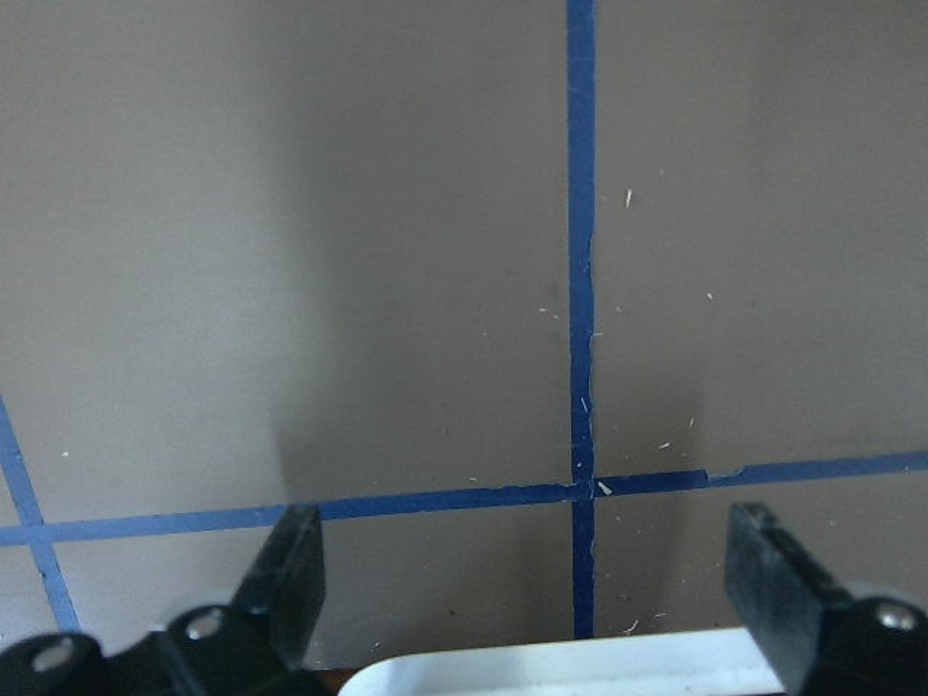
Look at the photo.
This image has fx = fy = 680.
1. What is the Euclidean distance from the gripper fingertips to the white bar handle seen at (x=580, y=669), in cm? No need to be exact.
It's 4 cm.
